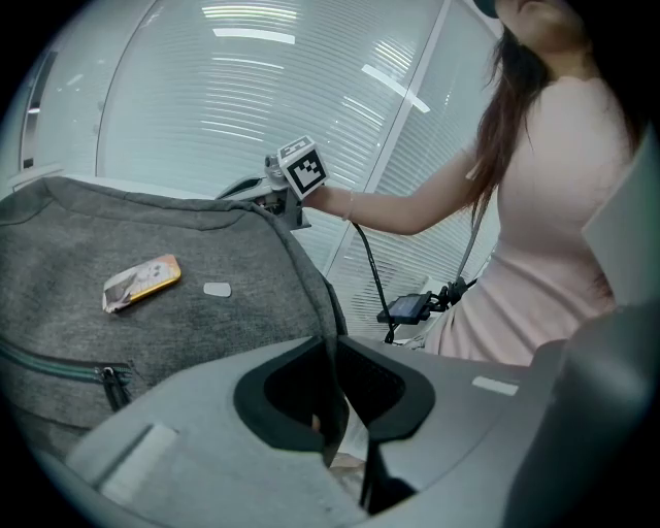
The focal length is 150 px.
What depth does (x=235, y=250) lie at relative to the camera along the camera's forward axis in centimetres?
15.7

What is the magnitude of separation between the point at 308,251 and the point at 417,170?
50.7cm

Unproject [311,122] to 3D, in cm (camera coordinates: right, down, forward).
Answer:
(-5.2, -41.2, 36.5)

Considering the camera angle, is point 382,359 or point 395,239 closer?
point 382,359

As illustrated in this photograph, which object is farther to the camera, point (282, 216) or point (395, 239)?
point (395, 239)

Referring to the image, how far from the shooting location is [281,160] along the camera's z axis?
0.669ft

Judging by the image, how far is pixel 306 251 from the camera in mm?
572

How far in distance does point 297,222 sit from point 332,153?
30.1cm

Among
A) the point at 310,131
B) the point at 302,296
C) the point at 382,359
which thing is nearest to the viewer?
the point at 382,359

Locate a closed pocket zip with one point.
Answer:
(62, 364)

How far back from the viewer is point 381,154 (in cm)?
42.7

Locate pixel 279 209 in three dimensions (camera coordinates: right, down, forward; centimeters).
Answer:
(-9.0, -9.5, 26.7)

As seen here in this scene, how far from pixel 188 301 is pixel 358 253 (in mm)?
568

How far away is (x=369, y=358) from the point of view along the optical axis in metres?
0.073

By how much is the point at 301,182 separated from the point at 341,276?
478 mm

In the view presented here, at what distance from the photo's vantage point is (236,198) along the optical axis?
0.215 meters

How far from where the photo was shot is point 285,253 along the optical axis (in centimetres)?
15.9

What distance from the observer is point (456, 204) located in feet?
0.848
